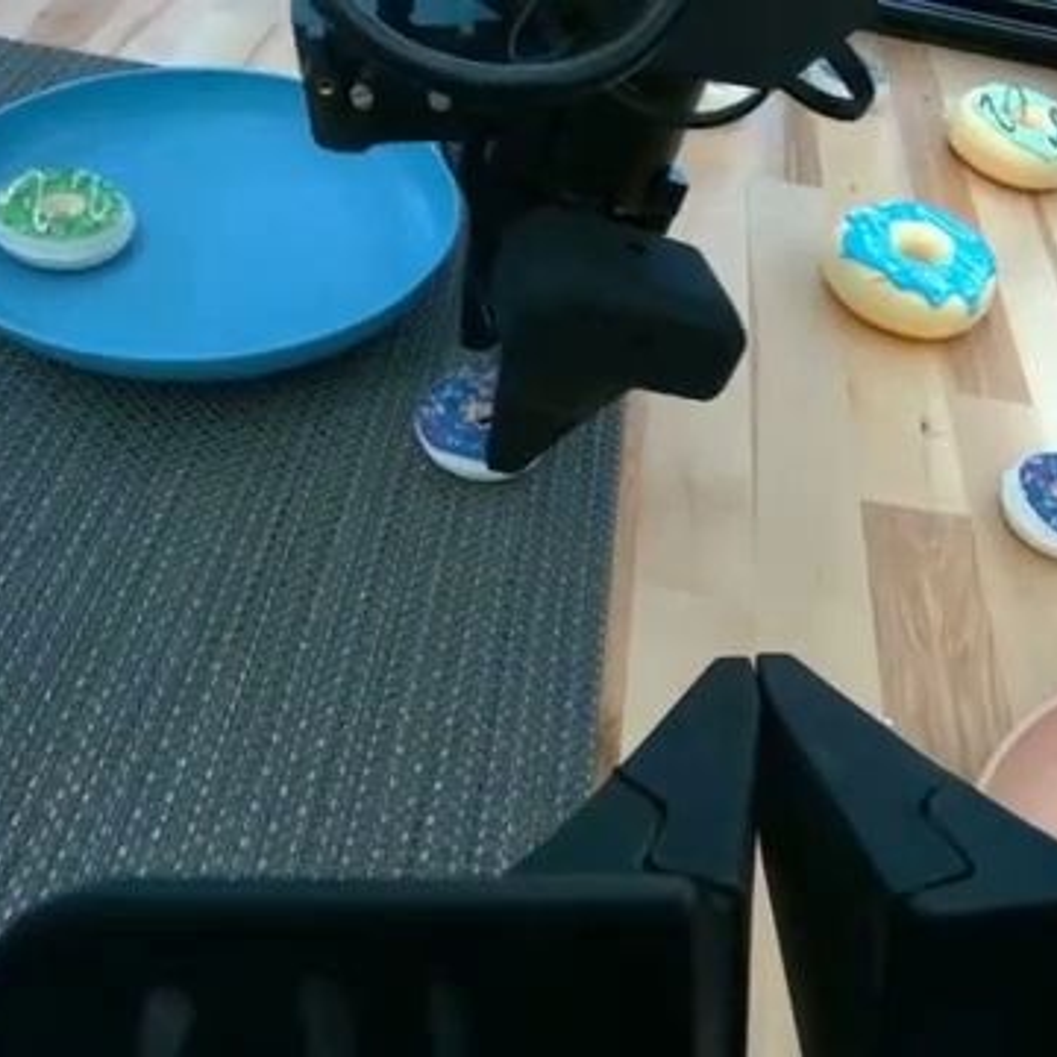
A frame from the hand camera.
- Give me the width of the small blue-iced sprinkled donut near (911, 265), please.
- 79 millimetres.
